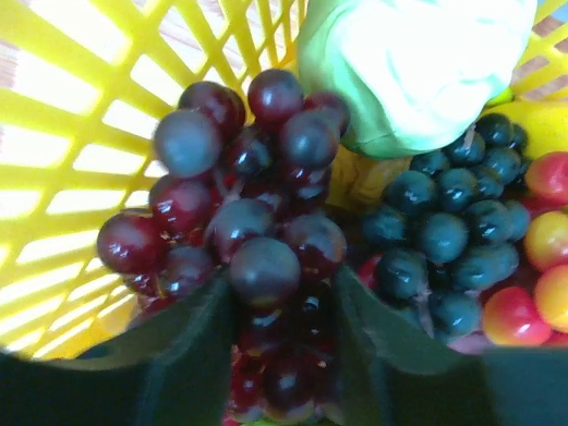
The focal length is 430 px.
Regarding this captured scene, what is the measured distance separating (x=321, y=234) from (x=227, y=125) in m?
0.05

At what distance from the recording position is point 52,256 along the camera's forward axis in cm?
14.0

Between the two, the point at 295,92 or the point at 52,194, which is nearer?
the point at 52,194

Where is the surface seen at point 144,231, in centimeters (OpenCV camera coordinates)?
(-4.4, 0.6, 13.5)

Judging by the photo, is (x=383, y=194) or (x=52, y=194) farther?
(x=383, y=194)

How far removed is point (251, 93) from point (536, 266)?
131 millimetres

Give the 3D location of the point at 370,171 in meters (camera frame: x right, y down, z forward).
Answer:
(0.040, -0.019, 0.195)

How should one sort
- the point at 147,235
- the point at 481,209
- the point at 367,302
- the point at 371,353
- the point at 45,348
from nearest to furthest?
the point at 371,353
the point at 367,302
the point at 147,235
the point at 481,209
the point at 45,348

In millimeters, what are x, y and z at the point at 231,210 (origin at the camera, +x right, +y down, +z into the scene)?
(-15, -1, 124)

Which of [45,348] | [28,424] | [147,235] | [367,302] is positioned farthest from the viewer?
[45,348]

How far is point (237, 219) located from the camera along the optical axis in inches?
4.80

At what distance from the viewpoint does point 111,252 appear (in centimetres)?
13.4

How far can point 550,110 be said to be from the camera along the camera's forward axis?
0.695 feet

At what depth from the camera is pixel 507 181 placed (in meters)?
0.18

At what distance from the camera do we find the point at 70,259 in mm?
153

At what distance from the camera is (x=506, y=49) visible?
14.6 cm

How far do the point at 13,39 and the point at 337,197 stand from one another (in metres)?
0.15

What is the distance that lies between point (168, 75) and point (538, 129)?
17.8 cm

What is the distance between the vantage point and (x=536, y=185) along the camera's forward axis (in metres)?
0.18

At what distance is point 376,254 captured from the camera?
159 mm

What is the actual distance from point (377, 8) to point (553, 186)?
0.11m

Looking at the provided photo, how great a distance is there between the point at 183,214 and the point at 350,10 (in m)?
0.09

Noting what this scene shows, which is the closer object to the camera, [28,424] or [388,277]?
[28,424]
